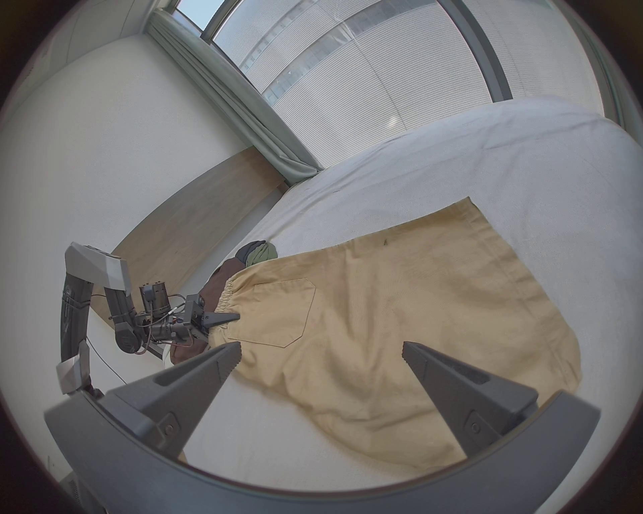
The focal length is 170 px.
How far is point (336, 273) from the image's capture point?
26.8 centimetres

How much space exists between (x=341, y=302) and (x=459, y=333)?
14.6 centimetres

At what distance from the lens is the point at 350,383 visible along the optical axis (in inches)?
5.55

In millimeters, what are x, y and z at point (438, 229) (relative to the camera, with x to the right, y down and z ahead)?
(155, -37, 200)

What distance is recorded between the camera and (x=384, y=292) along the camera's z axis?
0.195 m

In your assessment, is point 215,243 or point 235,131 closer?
point 215,243

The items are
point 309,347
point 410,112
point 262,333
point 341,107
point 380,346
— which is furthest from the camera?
point 341,107

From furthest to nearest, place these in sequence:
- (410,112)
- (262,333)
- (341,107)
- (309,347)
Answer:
(341,107), (410,112), (262,333), (309,347)

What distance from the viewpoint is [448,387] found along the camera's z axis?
0.166 ft

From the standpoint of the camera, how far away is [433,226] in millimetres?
206

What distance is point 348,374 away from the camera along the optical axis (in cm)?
14.9

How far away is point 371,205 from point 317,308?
26.1 cm

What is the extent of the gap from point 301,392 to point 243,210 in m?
1.144

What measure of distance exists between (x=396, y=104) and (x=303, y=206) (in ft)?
2.896

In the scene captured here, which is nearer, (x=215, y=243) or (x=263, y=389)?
(x=263, y=389)

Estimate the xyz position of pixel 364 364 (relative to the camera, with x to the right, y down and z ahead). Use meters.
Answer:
(0.043, 0.104, 0.150)

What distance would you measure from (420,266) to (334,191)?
49.5cm

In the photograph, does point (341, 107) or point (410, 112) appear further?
point (341, 107)

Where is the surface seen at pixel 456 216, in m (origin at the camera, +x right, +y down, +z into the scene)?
(0.176, -0.053, 0.186)

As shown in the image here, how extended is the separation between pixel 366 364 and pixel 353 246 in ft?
0.559

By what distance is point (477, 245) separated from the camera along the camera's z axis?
0.505ft

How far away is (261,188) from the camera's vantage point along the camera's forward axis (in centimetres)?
119.2

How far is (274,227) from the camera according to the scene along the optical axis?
0.715m
